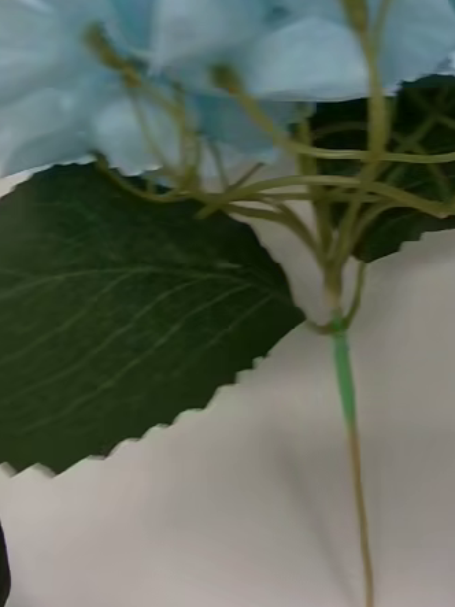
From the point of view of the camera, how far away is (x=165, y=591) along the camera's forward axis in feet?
0.78

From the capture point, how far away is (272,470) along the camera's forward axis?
0.21 meters

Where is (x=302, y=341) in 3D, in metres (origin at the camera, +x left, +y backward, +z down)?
(-0.027, -0.192, 0.013)

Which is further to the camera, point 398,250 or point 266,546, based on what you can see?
point 266,546

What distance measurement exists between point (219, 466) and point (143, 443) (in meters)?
0.03

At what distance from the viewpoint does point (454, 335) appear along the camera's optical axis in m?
0.19

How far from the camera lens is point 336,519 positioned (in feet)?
0.72

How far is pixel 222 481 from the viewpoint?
21.6 cm

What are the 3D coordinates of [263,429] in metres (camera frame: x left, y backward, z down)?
(-0.014, -0.206, 0.047)

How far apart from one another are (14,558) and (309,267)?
17.4 cm

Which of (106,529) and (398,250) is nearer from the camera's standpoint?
(398,250)

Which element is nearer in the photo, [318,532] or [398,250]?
[398,250]

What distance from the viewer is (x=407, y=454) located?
0.21 m

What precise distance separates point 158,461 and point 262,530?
52 millimetres

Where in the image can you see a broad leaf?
[87,318]

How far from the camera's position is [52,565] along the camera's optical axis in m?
0.23

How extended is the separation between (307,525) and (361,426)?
50 millimetres

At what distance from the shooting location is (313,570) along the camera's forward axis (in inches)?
9.06
